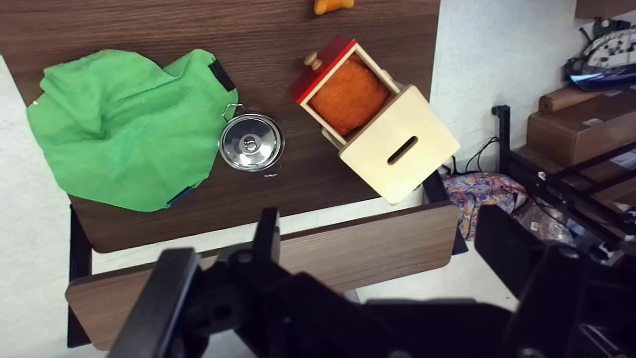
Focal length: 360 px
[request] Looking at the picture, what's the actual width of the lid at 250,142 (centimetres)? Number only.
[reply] 9.9
